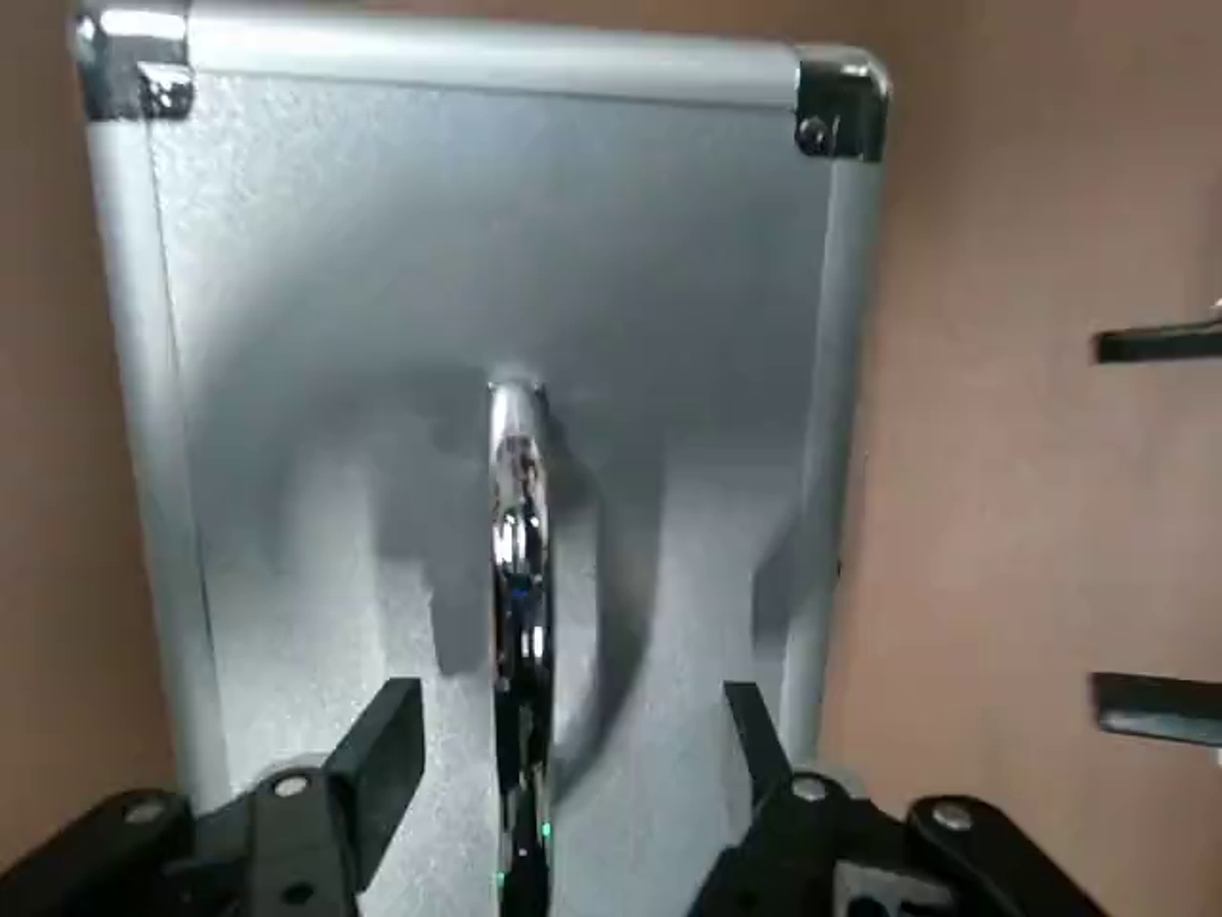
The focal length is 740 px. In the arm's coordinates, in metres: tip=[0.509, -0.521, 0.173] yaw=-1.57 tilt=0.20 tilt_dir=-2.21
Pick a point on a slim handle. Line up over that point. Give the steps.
Slim handle: pixel (516, 556)
Spot straight below the gripper: (570, 680)
Gap right in the picture: about -0.011 m
Gap up in the picture: about 0.043 m
Picture right, in the arm's axes = (cos(yaw), sin(yaw)) = (cos(-1.57), sin(-1.57)) = (0.001, -1.000)
Picture up, in the arm's axes = (-sin(yaw), cos(yaw)) = (1.000, 0.001)
Move = gap right * picture right + gap up * picture up = -0.011 * (0.001, -1.000) + 0.043 * (1.000, 0.001) = (0.043, 0.011) m
Target = tip + move = (0.509, -0.521) + (0.043, 0.011) = (0.552, -0.510) m
Length of the move = sqrt(0.043^2 + 0.011^2) = 0.044 m
Already lined up (within 0.02 m)? 0.044 >= 0.02, so no
